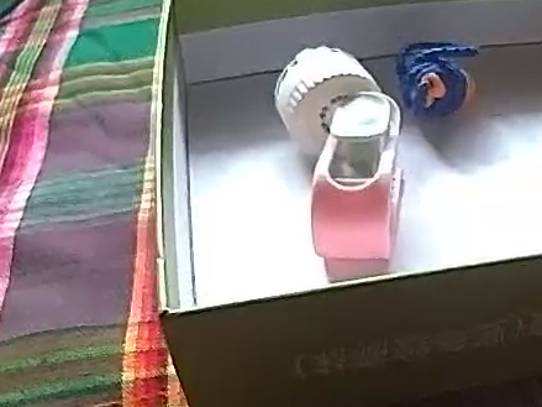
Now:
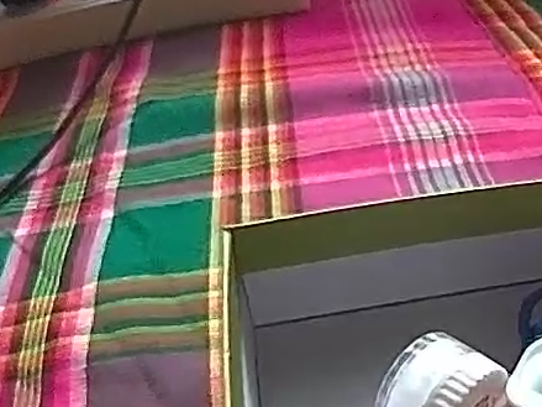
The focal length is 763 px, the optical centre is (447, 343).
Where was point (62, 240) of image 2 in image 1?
[34, 51]
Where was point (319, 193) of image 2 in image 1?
hidden
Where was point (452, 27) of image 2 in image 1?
out of view
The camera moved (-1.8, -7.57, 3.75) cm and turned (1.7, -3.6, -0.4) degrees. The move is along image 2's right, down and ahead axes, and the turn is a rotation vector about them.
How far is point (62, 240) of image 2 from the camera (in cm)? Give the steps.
In image 1: (34, 51)
Lens distortion: too large to triangulate
Depth ≈ 23.5 cm
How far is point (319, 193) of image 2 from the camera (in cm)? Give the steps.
In image 1: hidden, so can't triangulate
Depth ≈ 24.8 cm
